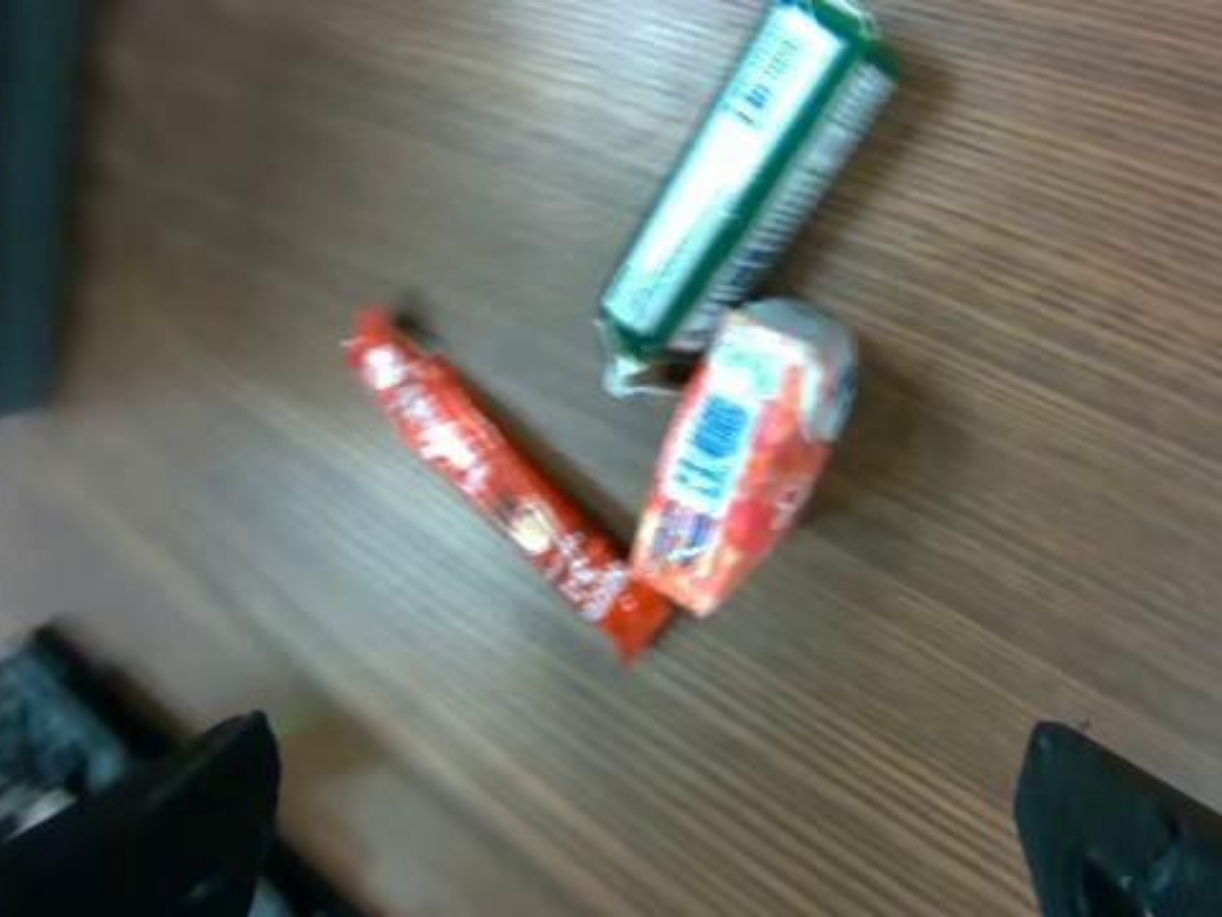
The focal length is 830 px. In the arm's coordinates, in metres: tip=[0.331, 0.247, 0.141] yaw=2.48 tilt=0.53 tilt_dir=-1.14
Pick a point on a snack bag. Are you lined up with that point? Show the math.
Snack bag: pixel (765, 403)
Where the gripper would land: (901, 490)
Error right in the image ≈ -0.021 m
Error up in the image ≈ 0.029 m
Image right, in the arm's axes = (cos(yaw), sin(yaw)) = (cos(2.48), sin(2.48)) = (-0.789, 0.614)
Image up, in the arm's axes = (-sin(yaw), cos(yaw)) = (-0.614, -0.789)
Move = error right × image right + error up × image up = -0.021 × (-0.789, 0.614) + 0.029 × (-0.614, -0.789) = (-0.001, -0.036) m
Goal = tip + move = (0.331, 0.247) + (-0.001, -0.036) = (0.330, 0.211) m
Length of the move = √((-0.001)² + (-0.036)²) = 0.036 m
Lined up (within 0.02 m)? 0.036 ≥ 0.02, so no
